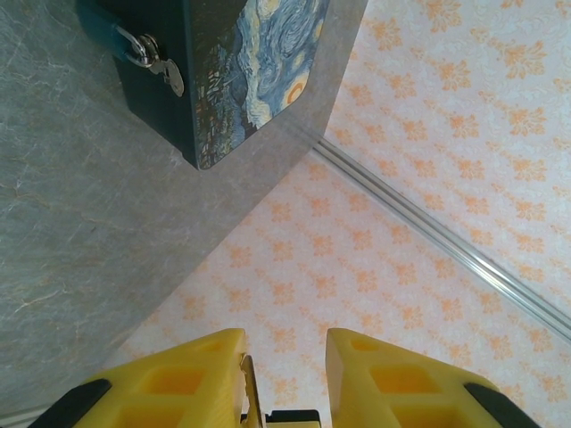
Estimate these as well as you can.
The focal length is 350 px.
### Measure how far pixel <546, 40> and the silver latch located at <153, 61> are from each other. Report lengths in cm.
about 47.7 centimetres

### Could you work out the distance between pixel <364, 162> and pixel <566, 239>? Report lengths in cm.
about 41.6 centimetres

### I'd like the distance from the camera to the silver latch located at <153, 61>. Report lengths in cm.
about 18.3 centimetres

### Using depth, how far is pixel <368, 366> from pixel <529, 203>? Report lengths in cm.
about 68.8 centimetres

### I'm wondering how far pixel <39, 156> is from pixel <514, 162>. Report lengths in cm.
about 64.6 centimetres

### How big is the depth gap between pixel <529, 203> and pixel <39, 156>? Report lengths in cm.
about 38.7 centimetres

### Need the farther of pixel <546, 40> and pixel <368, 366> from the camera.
pixel <546, 40>

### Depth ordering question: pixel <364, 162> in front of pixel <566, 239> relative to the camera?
no

